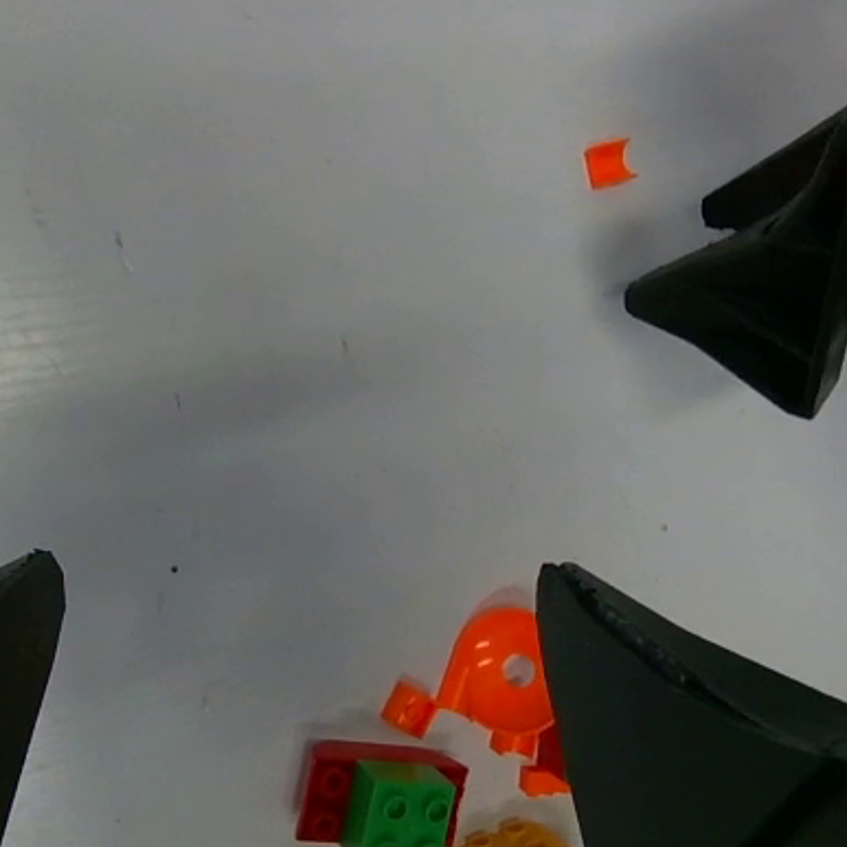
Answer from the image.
Question: fingers to the green square brick how far
Answer: 7.0 in.

